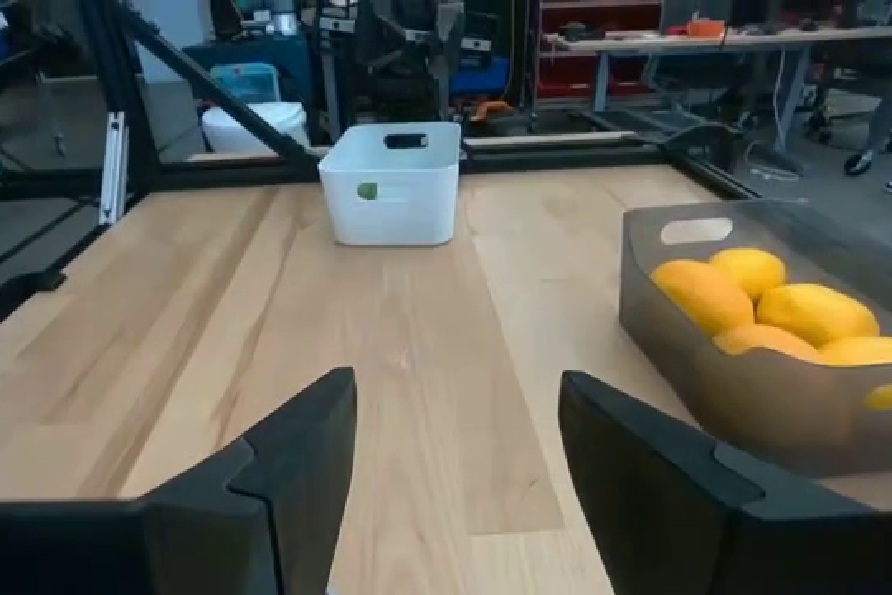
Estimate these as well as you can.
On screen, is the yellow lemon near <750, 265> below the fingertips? No.
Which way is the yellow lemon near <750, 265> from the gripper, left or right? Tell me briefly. My answer: right.
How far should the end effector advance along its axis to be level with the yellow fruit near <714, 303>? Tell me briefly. Close to 21.9 cm.
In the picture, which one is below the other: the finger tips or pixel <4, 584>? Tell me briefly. In the picture, pixel <4, 584> is below the finger tips.
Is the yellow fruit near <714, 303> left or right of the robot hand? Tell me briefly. right
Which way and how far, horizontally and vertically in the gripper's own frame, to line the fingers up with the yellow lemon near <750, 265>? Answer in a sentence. In gripper coordinates, pointing the fingers straight at the yellow lemon near <750, 265> calls for a shift of 23.1 cm to the right and 5.3 cm down.
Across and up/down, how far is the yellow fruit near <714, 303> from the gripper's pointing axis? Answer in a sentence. It's 18.2 cm to the right and 6.3 cm down.
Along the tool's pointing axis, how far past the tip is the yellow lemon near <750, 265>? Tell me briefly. Still 26.7 cm.
